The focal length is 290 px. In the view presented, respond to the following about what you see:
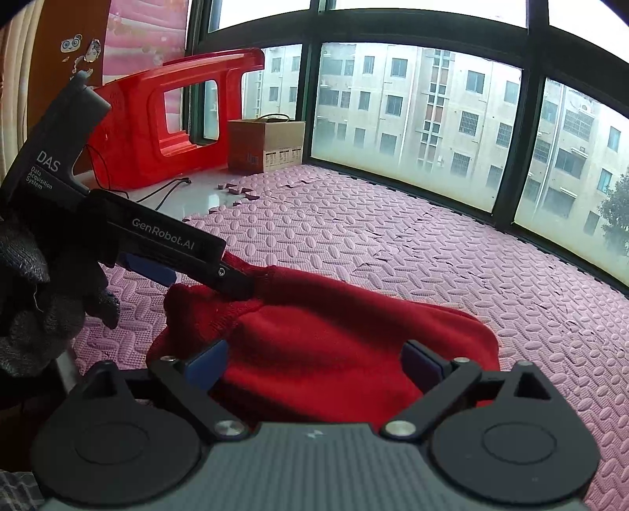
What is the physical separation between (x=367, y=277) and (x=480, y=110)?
0.531 metres

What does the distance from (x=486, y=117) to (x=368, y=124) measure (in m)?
0.320

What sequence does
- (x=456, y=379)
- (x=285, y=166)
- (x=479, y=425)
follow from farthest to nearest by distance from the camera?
1. (x=285, y=166)
2. (x=456, y=379)
3. (x=479, y=425)

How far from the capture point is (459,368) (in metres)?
0.083

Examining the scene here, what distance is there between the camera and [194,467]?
0.043 meters

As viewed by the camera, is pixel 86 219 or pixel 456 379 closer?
pixel 456 379

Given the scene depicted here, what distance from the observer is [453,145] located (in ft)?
1.975

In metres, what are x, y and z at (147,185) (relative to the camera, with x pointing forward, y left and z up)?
(0.596, 0.398, 0.206)

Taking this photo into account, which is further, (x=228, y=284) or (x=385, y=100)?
(x=385, y=100)

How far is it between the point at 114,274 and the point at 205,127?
1067mm

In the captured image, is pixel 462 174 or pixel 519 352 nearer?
pixel 519 352

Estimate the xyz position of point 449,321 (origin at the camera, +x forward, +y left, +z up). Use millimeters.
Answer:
(191, -97, -35)

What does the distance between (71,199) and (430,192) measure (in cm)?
71.7

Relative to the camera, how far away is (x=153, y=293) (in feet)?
0.882

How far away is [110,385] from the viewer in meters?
0.067

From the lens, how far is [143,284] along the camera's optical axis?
279 mm

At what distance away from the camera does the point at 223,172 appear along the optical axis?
2.384ft

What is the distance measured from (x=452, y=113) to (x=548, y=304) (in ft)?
1.610

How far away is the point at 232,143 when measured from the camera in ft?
2.396

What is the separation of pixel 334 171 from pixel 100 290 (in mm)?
728

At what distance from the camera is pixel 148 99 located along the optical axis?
48.7 centimetres

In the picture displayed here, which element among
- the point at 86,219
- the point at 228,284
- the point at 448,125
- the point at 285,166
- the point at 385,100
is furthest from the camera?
the point at 285,166

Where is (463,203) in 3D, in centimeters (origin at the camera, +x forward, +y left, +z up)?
(64.1, -37.0, 17.0)
